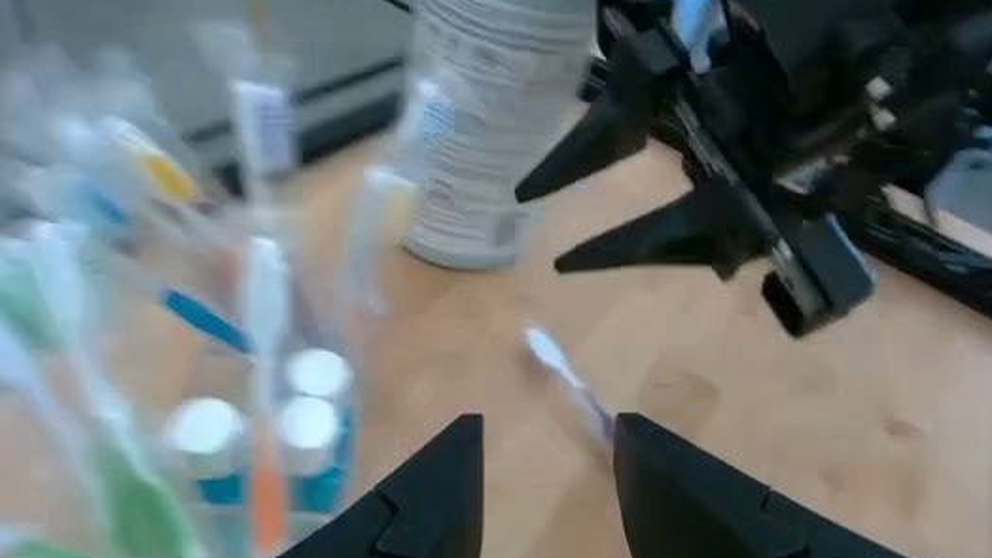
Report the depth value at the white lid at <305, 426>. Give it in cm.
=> 21.8 centimetres
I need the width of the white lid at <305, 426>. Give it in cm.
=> 1.9 centimetres
